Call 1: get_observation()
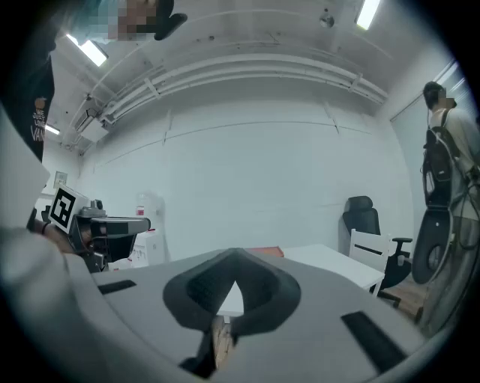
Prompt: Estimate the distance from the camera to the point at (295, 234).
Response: About 106 centimetres.

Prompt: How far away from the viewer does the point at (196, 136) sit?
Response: About 140 centimetres.

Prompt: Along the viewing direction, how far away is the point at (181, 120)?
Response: About 150 centimetres.

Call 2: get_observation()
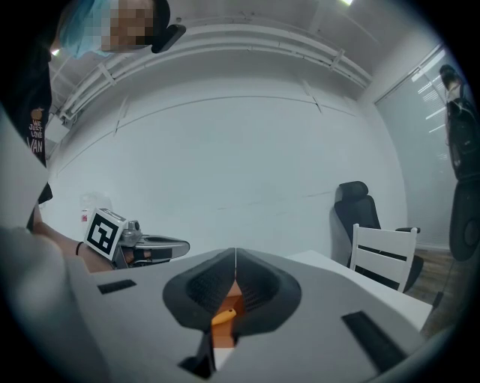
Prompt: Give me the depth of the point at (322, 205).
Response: About 85 centimetres.

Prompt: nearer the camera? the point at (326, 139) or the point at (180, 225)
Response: The point at (180, 225).

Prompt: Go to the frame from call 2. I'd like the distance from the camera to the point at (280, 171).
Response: About 88 centimetres.

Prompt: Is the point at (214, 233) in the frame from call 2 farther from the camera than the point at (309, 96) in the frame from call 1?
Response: No.

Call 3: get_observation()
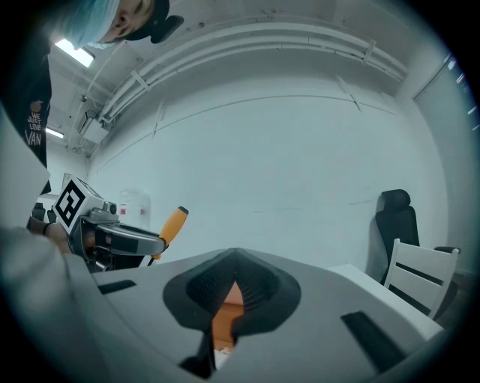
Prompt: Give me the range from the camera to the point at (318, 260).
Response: About 64 centimetres.

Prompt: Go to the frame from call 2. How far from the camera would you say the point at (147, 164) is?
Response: About 84 centimetres.

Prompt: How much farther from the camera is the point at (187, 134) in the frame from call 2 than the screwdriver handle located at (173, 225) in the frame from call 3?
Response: 73 centimetres.

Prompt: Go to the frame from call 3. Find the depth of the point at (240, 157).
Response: About 90 centimetres.

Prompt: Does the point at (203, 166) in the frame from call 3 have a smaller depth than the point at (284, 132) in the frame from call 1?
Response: Yes.

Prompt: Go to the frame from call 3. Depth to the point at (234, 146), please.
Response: About 93 centimetres.

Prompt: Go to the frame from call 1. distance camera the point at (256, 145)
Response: About 127 centimetres.

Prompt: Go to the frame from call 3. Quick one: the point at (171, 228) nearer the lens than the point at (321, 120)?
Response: Yes.

